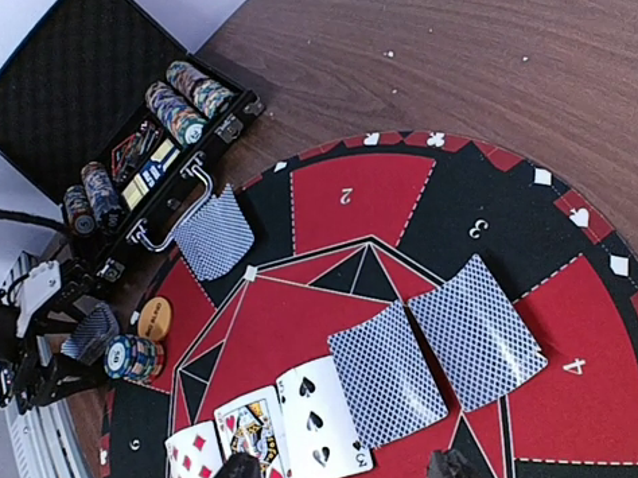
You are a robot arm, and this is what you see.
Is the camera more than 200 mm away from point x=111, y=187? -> Yep
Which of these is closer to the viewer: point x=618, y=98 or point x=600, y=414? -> point x=600, y=414
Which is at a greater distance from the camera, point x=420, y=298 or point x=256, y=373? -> point x=256, y=373
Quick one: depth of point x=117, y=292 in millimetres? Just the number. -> 488
